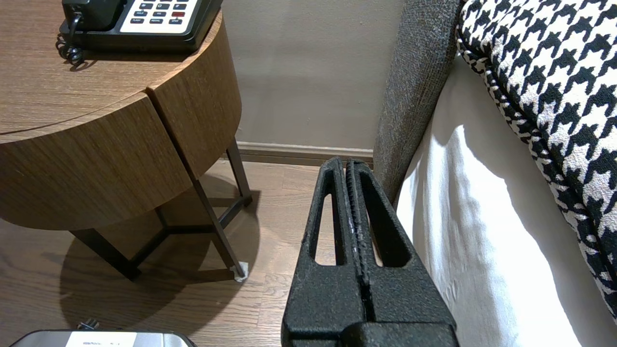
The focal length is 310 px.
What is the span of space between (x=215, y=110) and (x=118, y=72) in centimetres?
12.2

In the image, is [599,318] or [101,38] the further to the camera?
[101,38]

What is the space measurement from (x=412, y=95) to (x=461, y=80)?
0.230 ft

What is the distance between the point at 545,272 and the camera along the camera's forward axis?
0.247 meters

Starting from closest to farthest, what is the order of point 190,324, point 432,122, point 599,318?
point 599,318
point 432,122
point 190,324

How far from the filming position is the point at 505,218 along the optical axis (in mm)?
288

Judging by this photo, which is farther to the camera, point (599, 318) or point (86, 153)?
point (86, 153)

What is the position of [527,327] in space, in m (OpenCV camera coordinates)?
(0.174, 0.121, 0.246)

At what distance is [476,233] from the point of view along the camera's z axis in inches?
12.46

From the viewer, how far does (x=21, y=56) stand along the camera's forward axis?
1.213 feet

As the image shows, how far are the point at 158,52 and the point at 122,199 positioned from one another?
0.181m

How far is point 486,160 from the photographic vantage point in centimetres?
32.6

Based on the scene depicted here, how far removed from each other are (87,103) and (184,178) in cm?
14.8

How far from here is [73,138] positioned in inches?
11.68

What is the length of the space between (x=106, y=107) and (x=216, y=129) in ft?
0.507

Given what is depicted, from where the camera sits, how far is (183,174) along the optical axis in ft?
1.393

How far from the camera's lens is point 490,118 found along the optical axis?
0.334 metres

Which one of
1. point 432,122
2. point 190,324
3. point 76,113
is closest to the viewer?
point 76,113

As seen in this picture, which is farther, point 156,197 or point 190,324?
point 190,324

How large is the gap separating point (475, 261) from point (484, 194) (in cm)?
6.8

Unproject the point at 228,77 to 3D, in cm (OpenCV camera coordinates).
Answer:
(-11.6, -13.9, 44.3)

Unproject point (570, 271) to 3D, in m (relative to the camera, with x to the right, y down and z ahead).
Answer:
(0.197, 0.072, 0.233)

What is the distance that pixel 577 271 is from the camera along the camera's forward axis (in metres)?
0.229
